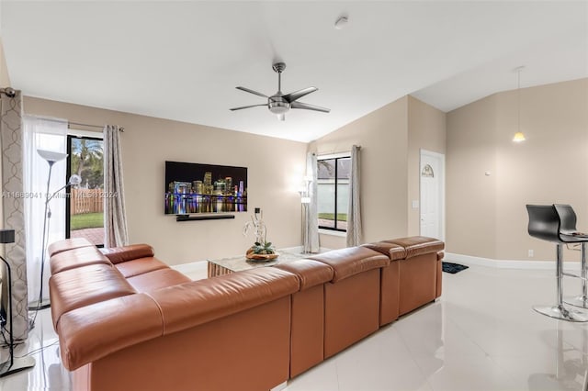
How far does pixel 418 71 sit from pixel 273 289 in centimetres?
385

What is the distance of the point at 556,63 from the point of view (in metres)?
4.38

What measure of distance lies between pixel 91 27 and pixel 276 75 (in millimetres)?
1990

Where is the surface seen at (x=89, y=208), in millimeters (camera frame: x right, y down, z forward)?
(-2997, 195, 4188)

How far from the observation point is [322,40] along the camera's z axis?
3156 mm

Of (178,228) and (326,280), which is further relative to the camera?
(178,228)

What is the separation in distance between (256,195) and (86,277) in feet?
13.5

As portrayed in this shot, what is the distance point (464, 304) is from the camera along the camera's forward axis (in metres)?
3.52

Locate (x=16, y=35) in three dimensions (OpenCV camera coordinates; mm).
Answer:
(-2446, -1415, 2521)

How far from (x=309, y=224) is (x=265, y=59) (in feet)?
12.9

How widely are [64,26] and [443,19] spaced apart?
3.65m

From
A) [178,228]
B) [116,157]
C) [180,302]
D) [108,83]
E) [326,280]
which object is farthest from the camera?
[178,228]

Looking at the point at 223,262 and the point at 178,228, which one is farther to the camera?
the point at 178,228

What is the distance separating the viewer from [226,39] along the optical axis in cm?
296

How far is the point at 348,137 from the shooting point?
596 centimetres

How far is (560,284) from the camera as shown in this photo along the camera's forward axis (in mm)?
3256

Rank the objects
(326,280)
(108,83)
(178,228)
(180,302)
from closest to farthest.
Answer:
1. (180,302)
2. (326,280)
3. (108,83)
4. (178,228)

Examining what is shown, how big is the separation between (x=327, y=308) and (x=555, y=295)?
3.66 metres

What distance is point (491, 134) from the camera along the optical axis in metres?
5.38

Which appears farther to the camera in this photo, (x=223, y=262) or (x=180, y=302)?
(x=223, y=262)

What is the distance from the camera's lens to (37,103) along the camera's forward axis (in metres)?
3.67

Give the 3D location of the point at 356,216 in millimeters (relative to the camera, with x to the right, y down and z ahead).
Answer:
(1214, 405, 5590)

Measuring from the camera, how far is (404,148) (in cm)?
496
